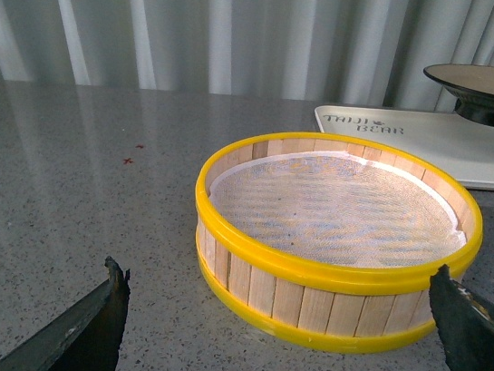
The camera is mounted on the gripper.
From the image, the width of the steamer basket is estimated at 176 mm.
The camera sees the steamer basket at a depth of 216 mm.
